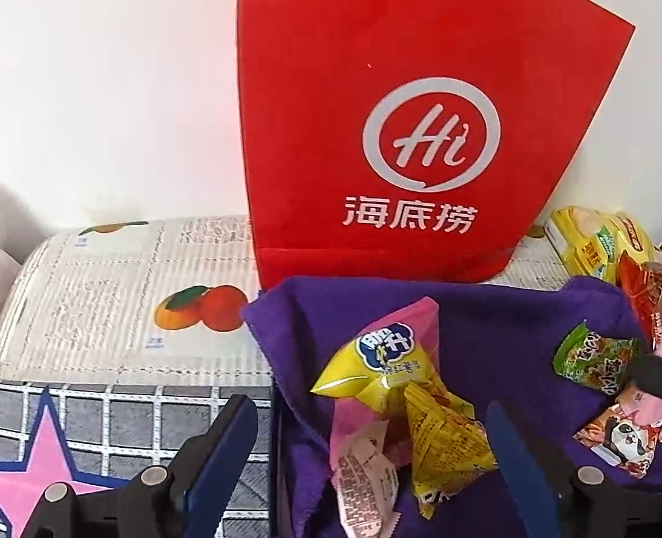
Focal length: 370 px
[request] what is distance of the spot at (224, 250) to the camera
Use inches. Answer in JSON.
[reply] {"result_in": 13.7}
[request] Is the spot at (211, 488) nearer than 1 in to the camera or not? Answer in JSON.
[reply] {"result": false}
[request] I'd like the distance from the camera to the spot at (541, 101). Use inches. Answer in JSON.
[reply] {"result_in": 7.2}
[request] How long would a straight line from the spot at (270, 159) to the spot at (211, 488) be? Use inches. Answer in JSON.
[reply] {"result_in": 7.4}
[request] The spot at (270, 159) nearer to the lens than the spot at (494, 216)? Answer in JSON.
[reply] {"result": true}
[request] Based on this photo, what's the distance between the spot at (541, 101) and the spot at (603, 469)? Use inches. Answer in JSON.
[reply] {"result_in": 10.9}
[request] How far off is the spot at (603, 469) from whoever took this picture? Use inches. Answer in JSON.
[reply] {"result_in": 8.0}
